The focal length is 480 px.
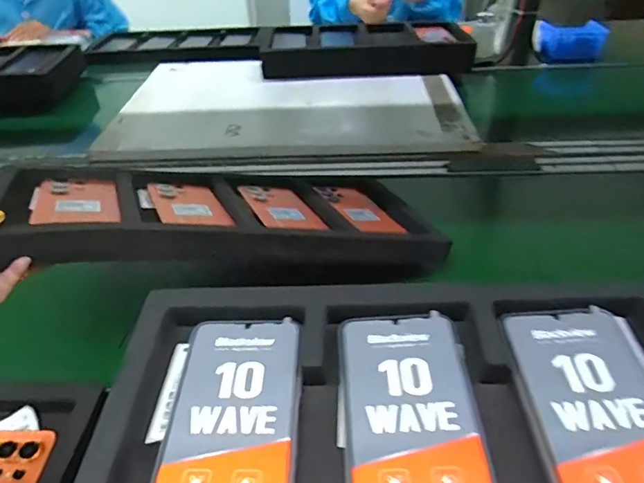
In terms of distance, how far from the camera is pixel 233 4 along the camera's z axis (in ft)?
7.468

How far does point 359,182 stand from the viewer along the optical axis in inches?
29.02

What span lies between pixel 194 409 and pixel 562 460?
0.215 meters

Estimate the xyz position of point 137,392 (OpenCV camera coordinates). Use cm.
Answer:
(-11.7, 9.6, 30.7)

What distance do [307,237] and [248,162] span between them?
1.150 feet

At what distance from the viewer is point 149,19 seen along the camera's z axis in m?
2.402

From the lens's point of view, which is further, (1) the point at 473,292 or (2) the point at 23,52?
(2) the point at 23,52

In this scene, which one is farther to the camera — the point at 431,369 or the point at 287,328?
the point at 287,328

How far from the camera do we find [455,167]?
80.2 cm

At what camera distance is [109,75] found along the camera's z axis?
1.282 meters

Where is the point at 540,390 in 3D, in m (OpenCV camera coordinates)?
(0.134, 0.092, 0.297)

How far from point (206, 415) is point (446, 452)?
14.5 cm

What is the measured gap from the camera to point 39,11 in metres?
1.588

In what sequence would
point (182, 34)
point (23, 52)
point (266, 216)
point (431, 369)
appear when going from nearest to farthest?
point (431, 369)
point (266, 216)
point (23, 52)
point (182, 34)

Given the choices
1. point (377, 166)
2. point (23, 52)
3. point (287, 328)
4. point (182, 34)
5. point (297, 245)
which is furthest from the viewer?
point (182, 34)

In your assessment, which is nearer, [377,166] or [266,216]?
[266,216]

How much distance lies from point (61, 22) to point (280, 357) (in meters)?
1.754

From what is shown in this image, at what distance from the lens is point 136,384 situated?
31.1 centimetres

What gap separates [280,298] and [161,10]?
245.4cm

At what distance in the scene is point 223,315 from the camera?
354mm

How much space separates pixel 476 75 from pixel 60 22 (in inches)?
53.87

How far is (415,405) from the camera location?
29.5 centimetres

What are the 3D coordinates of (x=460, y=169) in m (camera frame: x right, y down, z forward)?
(0.228, -0.120, 0.799)
